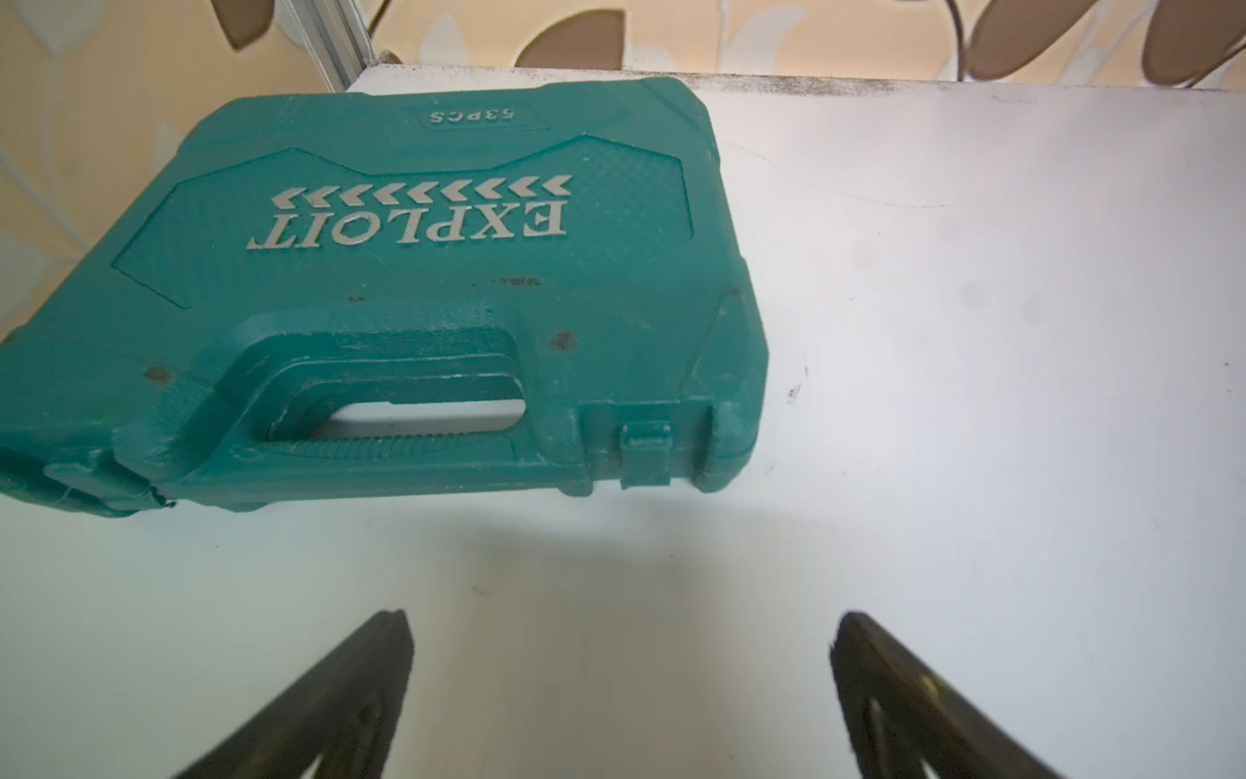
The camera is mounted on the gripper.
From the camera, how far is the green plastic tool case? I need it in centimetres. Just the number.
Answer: 15.1
